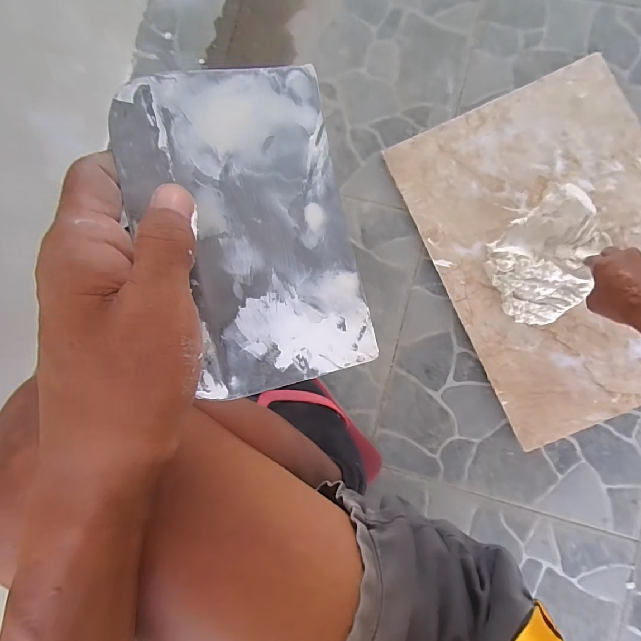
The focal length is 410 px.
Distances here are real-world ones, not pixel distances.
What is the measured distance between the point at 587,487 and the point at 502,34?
2.298ft

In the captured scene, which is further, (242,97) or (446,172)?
(446,172)

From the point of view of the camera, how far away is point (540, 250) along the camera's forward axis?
58.6cm

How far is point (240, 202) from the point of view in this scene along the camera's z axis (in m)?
0.18

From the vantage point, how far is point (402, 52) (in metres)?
0.65

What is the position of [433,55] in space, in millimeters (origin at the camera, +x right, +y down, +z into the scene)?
(181, -425, 651)

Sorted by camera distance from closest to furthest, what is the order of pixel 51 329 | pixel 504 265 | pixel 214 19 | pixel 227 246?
pixel 51 329 < pixel 227 246 < pixel 504 265 < pixel 214 19

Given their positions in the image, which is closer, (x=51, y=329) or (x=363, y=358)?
(x=51, y=329)

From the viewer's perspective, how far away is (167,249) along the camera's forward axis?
0.479 feet

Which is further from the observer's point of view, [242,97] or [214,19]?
[214,19]

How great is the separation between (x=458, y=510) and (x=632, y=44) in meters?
0.74

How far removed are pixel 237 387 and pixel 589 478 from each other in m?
0.61

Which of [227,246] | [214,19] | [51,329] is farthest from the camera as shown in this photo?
[214,19]

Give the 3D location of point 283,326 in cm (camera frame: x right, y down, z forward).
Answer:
(-1.7, 0.3, 18.4)

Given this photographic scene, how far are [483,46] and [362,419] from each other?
61.6cm

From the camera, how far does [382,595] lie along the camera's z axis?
9.85 inches

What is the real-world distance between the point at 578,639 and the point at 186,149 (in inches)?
29.66

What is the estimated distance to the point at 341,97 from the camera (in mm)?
655

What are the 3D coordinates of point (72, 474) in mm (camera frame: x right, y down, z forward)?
(-85, 53, 139)

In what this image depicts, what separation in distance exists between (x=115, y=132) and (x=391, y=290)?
49.9cm

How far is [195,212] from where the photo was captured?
171mm

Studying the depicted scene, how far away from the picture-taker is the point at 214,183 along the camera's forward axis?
181mm

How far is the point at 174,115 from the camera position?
17.9 centimetres
